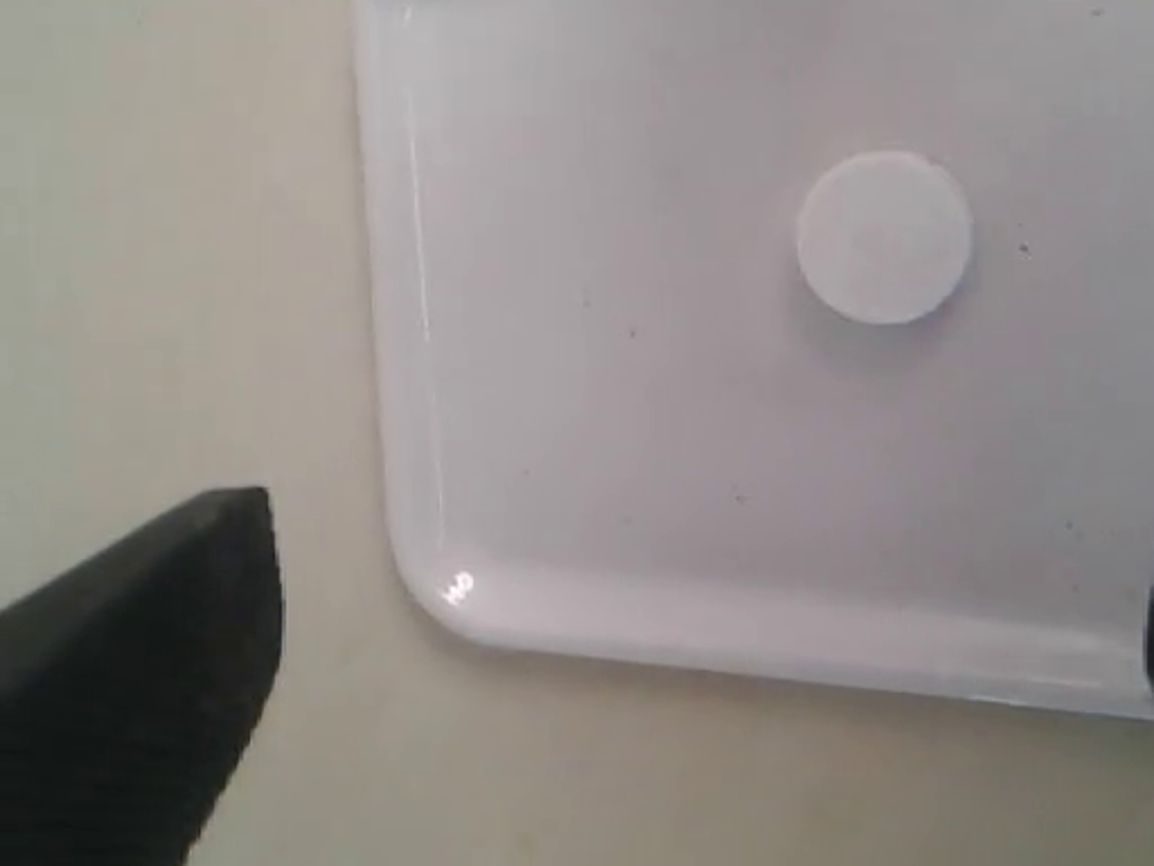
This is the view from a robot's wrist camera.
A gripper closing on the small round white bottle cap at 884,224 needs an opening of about 41mm.
